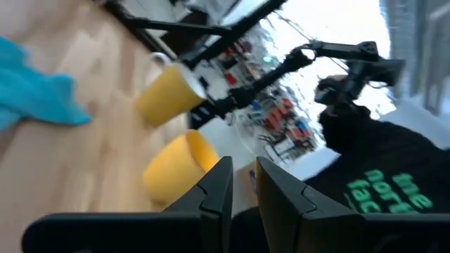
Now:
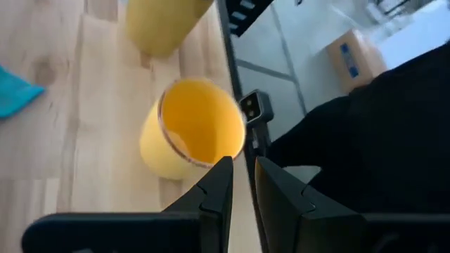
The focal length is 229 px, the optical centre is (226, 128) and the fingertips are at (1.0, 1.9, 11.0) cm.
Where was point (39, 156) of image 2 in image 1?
[85, 157]
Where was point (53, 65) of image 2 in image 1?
[97, 107]
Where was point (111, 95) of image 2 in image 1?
[125, 139]
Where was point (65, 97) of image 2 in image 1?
[101, 128]
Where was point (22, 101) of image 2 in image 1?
[81, 120]
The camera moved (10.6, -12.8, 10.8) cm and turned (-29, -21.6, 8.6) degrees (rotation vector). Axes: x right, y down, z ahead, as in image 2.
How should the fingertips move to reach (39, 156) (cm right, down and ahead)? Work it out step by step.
Match in image 1: (85, 157)
Lens distortion: small
With the camera's turn undone = (85, 157) rotated by (29, 21.6, -8.6) degrees = (180, 53)
Shift in x = 180 - 39 = 141 px
Pixels from centre = 180 - 226 = -46 px
Depth = (focal length × move right - pixels from centre × move ahead) / shift = (229 × 10.6 - (-46) × 10.8) / 141 = (2427.4 - (-496.8)) / 141 = 2924.2 / 141 = 20.7 cm
Right of the camera ≈ -17.2 cm
Down from the camera ≈ 2.6 cm
Offset = (right, down, depth) - fingertips = (-17.2, 2.6, 20.7) - (1.0, 1.9, 11.0) = (-18.2, 0.7, 9.7) cm
Between the fingers? no
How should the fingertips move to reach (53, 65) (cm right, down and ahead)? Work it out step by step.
Match in image 1: (97, 107)
Lens distortion: small
With the camera's turn undone = (97, 107) rotated by (29, 21.6, -8.6) degrees = (174, 0)
Shift in x = 174 - 53 = 121 px
Pixels from centre = 174 - 226 = -52 px
Depth = (focal length × move right - pixels from centre × move ahead) / shift = (229 × 10.6 - (-52) × 10.8) / 121 = (2427.4 - (-561.6)) / 121 = 2989 / 121 = 24.7 cm
Right of the camera ≈ -19.0 cm
Down from the camera ≈ -7.0 cm
Offset = (right, down, depth) - fingertips = (-19.0, -7.0, 24.7) - (1.0, 1.9, 11.0) = (-20.0, -8.9, 13.7) cm
Between the fingers? no
